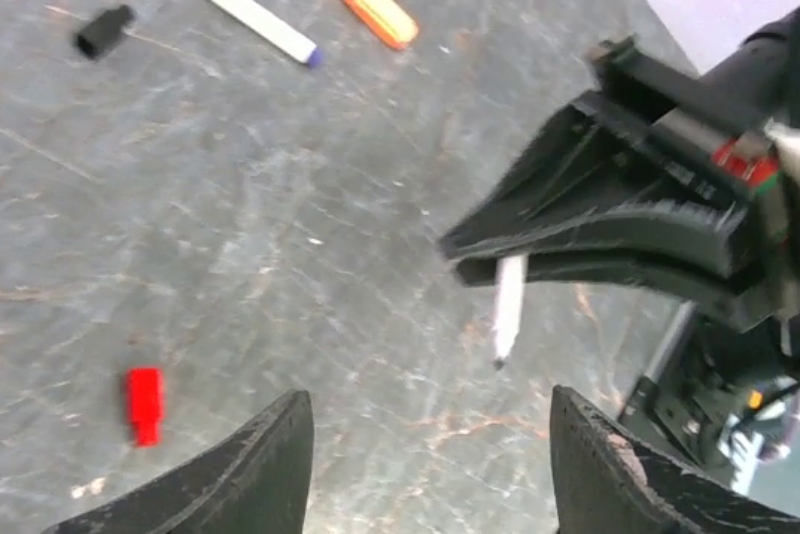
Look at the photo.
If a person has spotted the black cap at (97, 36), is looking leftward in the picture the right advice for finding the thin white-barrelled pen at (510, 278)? no
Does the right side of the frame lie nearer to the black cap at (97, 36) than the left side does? no
